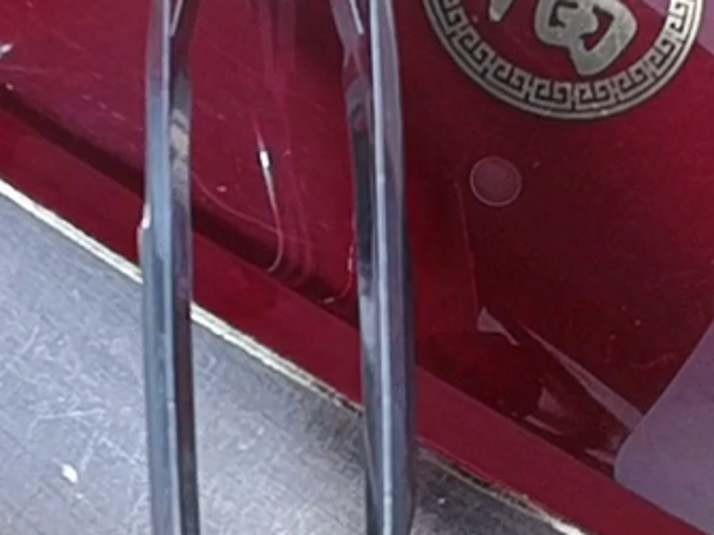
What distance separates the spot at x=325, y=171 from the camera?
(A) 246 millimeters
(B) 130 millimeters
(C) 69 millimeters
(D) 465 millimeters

(B) 130 millimeters

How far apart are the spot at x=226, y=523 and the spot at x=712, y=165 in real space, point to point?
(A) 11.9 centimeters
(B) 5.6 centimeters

(A) 11.9 centimeters

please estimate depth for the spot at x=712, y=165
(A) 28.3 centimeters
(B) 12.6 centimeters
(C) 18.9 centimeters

(B) 12.6 centimeters

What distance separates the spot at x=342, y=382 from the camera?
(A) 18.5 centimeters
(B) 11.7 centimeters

(B) 11.7 centimeters

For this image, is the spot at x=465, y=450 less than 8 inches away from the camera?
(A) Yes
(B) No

(A) Yes

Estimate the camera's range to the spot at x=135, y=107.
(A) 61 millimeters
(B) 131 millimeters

(B) 131 millimeters

